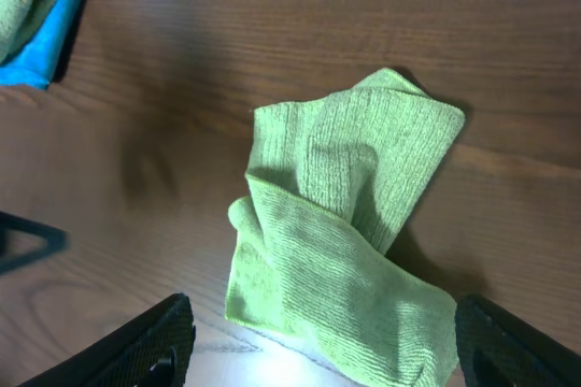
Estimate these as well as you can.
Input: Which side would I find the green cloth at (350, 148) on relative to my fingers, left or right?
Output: The green cloth at (350, 148) is positioned to the gripper's right.
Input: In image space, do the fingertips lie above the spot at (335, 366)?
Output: Yep.
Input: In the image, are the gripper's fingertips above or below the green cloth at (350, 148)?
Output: The gripper's fingertips appear below the green cloth at (350, 148) in the image.
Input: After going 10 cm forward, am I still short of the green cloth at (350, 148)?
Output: Yep.
